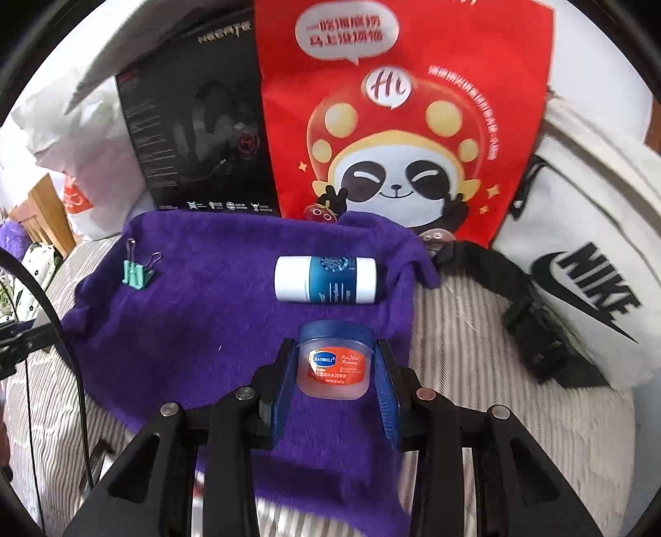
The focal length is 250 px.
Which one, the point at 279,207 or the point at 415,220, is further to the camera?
the point at 279,207

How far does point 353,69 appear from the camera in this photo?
0.14m

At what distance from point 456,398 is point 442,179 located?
176mm

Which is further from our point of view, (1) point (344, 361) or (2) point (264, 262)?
(2) point (264, 262)

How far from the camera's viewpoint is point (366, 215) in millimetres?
218

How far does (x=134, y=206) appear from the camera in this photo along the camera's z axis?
0.931ft

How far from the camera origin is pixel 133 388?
0.15m

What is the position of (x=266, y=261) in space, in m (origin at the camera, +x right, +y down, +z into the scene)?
(-0.066, -0.018, 0.234)

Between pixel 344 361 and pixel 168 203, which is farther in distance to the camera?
pixel 168 203

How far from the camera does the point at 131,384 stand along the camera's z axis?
0.15m

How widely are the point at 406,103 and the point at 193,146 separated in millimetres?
221

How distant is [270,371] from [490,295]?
0.714 feet

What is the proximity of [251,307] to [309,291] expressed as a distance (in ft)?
0.19

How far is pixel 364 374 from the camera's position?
0.363 ft

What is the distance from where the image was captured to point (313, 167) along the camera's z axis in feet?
0.68

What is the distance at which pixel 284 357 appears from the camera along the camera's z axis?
10.4 centimetres

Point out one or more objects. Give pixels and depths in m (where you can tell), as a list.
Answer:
- small jelly jar (333, 364): 0.110 m
- red panda bag (397, 116): 0.159 m
- white Nike bag (587, 256)
- towel (207, 314): 0.201 m

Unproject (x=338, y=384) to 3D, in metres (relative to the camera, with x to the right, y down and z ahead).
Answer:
(0.001, 0.048, 0.109)
